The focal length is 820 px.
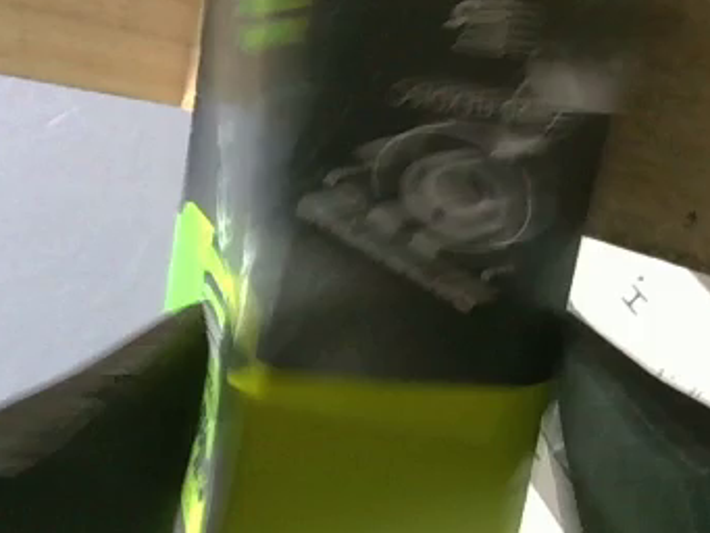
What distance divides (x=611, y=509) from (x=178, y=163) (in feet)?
1.998

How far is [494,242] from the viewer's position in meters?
0.118

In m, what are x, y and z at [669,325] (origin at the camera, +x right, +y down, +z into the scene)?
(0.135, 0.025, 0.344)

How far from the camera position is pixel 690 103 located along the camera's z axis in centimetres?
14.1

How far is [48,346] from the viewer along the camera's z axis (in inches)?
25.91

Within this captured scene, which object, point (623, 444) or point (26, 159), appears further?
point (26, 159)

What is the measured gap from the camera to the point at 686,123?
142 mm

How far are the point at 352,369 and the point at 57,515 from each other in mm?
44

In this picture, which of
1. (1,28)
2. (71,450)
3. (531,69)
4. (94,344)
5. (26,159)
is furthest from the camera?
(94,344)

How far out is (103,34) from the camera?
30.4 centimetres

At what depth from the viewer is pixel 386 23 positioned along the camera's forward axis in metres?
0.107

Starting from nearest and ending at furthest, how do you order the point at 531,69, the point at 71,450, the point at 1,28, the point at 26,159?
the point at 71,450 < the point at 531,69 < the point at 1,28 < the point at 26,159

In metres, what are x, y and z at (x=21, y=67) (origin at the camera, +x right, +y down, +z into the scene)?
(-0.118, -0.071, 0.293)

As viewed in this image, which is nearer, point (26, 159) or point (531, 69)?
point (531, 69)

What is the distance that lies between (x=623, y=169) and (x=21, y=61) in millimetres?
227

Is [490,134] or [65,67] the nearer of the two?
[490,134]

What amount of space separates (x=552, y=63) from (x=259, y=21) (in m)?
0.042

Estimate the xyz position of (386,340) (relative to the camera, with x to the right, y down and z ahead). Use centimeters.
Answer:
(0.5, 1.0, 11.8)

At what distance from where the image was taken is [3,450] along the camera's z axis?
0.276ft

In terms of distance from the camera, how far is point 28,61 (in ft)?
0.965

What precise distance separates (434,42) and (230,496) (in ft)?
0.231

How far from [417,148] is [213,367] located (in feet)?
0.155

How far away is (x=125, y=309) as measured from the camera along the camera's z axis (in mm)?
686
